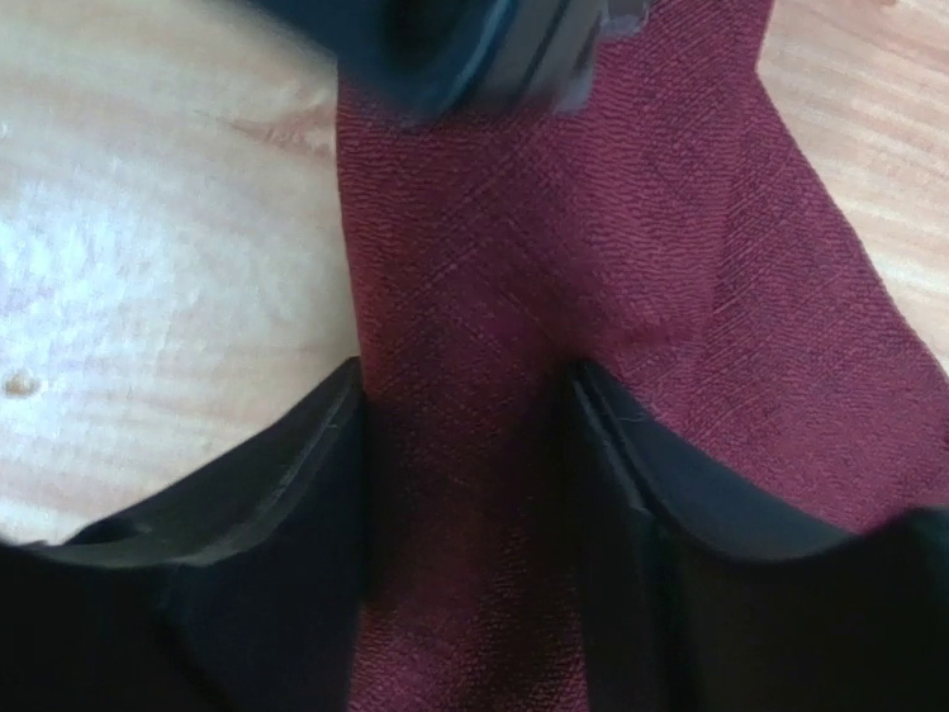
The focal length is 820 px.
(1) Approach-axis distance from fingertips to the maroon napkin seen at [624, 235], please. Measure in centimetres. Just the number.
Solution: 1.6
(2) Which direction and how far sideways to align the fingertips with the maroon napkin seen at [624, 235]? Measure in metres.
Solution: 0.028 right
